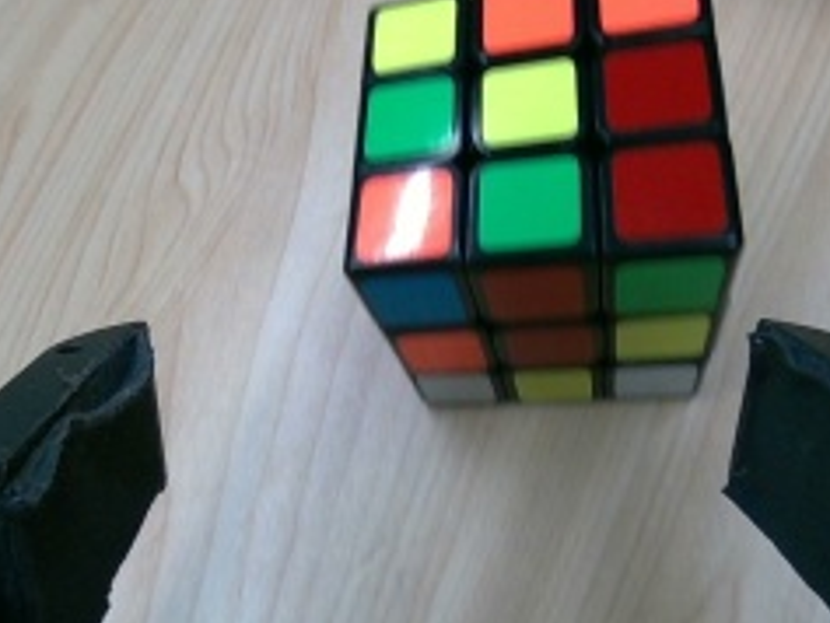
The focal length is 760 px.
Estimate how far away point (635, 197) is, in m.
0.107
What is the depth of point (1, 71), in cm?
25.0
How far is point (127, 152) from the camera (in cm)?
21.8
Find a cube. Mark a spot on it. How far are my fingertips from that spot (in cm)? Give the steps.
Where the fingertips would meet: at (463, 398), depth ≈ 11.2 cm
Cube: at (541, 250), depth ≈ 10.8 cm
Ahead = object depth - fingertip depth = 10.8 - 11.2 = -0.4 cm
Right of the fingertips ≈ 1.1 cm
Down from the fingertips ≈ -2.1 cm
Straight-line distance = √(ahead² + right² + down²) = √((-0.4)² + 1.1² + (-2.1)²) = 2.4 cm
